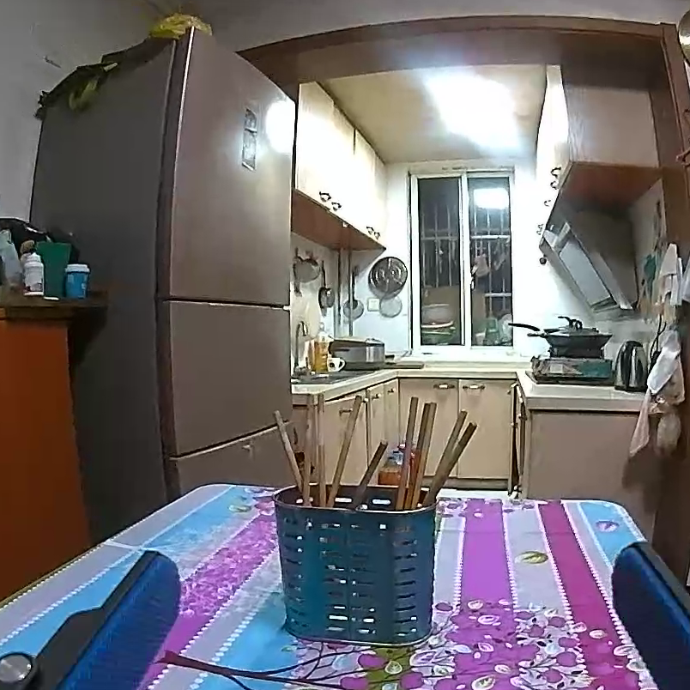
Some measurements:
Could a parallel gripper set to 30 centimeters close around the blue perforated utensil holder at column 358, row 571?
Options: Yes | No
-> Yes
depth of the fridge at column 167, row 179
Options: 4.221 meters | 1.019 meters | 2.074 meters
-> 1.019 meters
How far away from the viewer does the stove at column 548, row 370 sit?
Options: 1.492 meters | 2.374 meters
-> 2.374 meters
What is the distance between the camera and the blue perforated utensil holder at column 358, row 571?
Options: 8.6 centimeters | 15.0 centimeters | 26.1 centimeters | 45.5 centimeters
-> 45.5 centimeters
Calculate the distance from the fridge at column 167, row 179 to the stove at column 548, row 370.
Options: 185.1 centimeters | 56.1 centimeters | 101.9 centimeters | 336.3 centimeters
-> 185.1 centimeters
